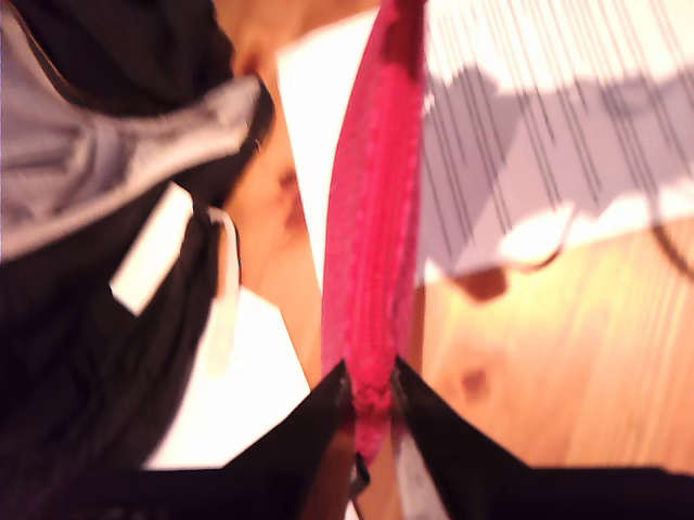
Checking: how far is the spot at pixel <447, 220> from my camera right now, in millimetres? 344mm
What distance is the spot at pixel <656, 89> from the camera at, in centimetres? 32cm
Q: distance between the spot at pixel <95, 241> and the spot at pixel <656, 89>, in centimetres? 41cm
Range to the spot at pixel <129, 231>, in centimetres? 39cm
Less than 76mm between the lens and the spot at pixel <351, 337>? No
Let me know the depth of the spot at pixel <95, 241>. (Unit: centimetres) 38cm
